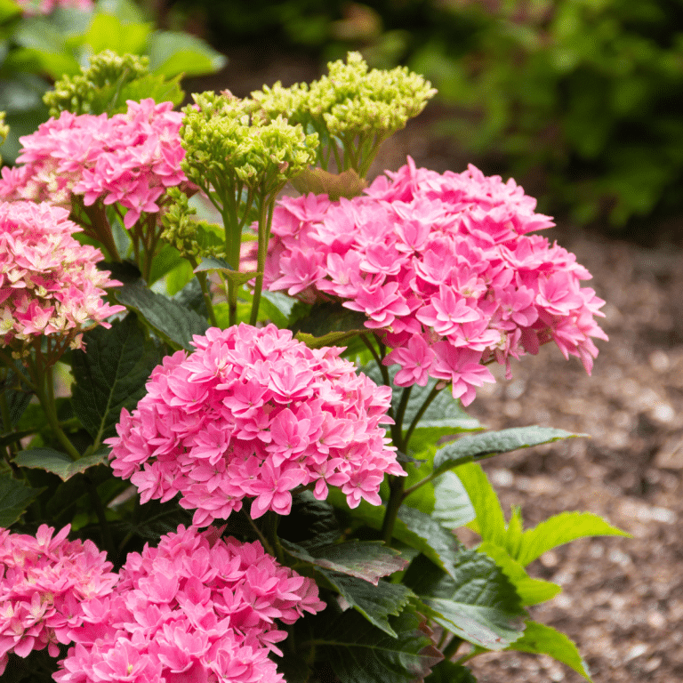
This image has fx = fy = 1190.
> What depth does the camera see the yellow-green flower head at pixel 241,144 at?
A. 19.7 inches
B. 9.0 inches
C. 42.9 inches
A.
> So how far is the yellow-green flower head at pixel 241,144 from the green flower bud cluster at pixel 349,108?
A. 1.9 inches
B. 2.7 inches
B.
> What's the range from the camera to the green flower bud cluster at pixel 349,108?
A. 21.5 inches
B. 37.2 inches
A.
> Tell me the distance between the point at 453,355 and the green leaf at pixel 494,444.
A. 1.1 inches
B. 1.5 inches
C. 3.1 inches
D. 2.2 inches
C.
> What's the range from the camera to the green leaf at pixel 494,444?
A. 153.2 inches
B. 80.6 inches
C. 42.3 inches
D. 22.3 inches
D.
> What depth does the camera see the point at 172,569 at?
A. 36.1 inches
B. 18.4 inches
B.
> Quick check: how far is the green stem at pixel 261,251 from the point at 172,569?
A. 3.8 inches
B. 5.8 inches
B.
